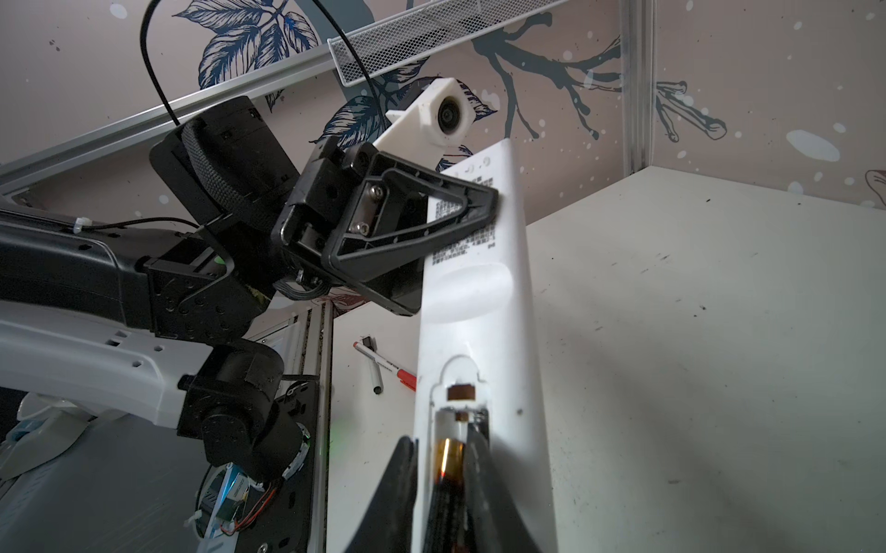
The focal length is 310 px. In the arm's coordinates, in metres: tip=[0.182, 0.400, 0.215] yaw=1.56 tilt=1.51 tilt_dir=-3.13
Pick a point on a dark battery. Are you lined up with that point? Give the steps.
Dark battery: at (450, 462)
Spot straight below the gripper: (445, 463)
Gap right in the picture ~ 0.001 m
Gap up in the picture ~ 0.000 m
Picture right, in the arm's axes = (cos(yaw), sin(yaw)) = (cos(1.56), sin(1.56)) = (0.011, 1.000)
Picture up, in the arm's axes = (-sin(yaw), cos(yaw)) = (-1.000, 0.011)
Move = gap right * picture right + gap up * picture up = 0.001 * (0.011, 1.000) + 0.000 * (-1.000, 0.011) = (0.000, 0.001) m
Goal = tip + move = (0.182, 0.400) + (0.000, 0.001) = (0.182, 0.401) m
Length of the move = sqrt(0.000**2 + 0.001**2) = 0.001 m
Lined up (within 0.02 m)? 0.001 < 0.02, so yes
